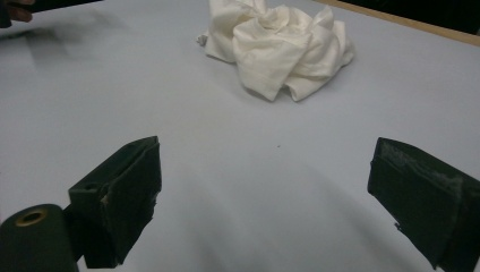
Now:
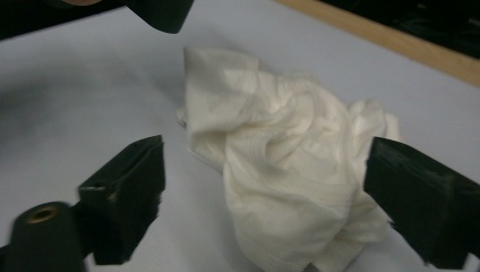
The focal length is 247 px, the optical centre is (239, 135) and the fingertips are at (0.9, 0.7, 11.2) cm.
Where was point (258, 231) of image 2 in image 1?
[253, 60]
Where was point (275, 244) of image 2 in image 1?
[263, 65]
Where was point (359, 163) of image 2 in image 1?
[314, 30]
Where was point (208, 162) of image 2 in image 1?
[220, 56]
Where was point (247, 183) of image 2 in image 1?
[246, 40]
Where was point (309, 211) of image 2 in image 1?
[283, 46]
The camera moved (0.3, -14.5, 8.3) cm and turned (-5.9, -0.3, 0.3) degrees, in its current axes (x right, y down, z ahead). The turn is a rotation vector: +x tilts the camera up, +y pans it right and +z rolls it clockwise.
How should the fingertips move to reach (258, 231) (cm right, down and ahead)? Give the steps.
Match in image 1: (253, 60)
Lens distortion: small
Without the rotation = (253, 60) rotated by (5.9, 0.3, -0.3) degrees = (254, 31)
Shift in y = 31 - 231 = -200 px
Pixels from centre = 31 - 135 = -104 px
Depth = (focal length * move down - pixels from centre * move ahead) / shift = (247 * (-14.5) - (-104) * 8.3) / (-200) = (-3581.5 - (-863.2)) / (-200) = -2718.3 / (-200) = 13.6 cm
Right of the camera = (x - centre x) * depth / focal length = (258 - 239) * 13.6 / 247 = 1.0 cm
Down from the camera = (y - centre y) * depth / focal length = (231 - 135) * 13.6 / 247 = 5.3 cm
Offset = (right, down, depth) - fingertips = (1.0, 5.3, 13.6) - (0.9, 0.7, 11.2) = (0.1, 4.6, 2.4) cm
Between the fingers? no
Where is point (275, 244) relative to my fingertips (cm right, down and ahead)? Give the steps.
Match in image 1: (263, 65)
Lens distortion: small
Without the rotation = (263, 65) rotated by (5.9, 0.3, -0.3) degrees = (265, 36)
Shift in y = 36 - 244 = -208 px
Pixels from centre = 36 - 135 = -99 px
Depth = (focal length * move down - pixels from centre * move ahead) / shift = (247 * (-14.5) - (-99) * 8.3) / (-208) = (-3581.5 - (-821.7)) / (-208) = -2759.8 / (-208) = 13.3 cm
Right of the camera = (x - centre x) * depth / focal length = (275 - 239) * 13.3 / 247 = 1.9 cm
Down from the camera = (y - centre y) * depth / focal length = (244 - 135) * 13.3 / 247 = 5.9 cm
Offset = (right, down, depth) - fingertips = (1.9, 5.9, 13.3) - (0.9, 0.7, 11.2) = (1.0, 5.2, 2.1) cm
Between the fingers? no
